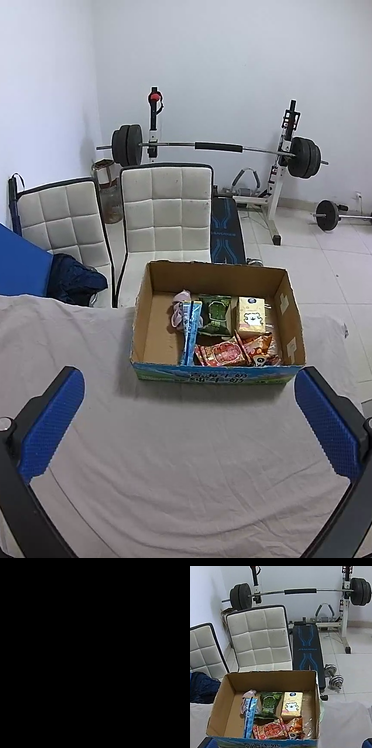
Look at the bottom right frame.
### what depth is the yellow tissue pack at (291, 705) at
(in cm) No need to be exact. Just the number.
54

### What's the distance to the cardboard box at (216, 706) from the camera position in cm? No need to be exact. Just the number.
53

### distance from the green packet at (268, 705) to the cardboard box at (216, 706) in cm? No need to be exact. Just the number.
17

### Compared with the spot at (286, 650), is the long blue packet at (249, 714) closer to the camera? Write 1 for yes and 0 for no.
1

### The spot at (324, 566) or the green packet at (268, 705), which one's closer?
green packet at (268, 705)

